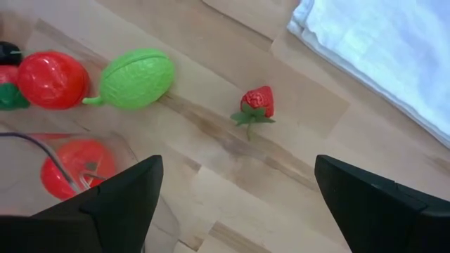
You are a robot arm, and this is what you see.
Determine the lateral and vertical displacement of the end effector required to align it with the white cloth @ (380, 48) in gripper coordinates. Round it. Right: 14 centimetres, then up: 5 centimetres.
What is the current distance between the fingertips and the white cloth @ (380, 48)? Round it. About 19 centimetres.
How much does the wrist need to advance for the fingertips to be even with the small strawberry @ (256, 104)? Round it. About 10 centimetres.
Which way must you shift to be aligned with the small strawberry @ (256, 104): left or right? Right.
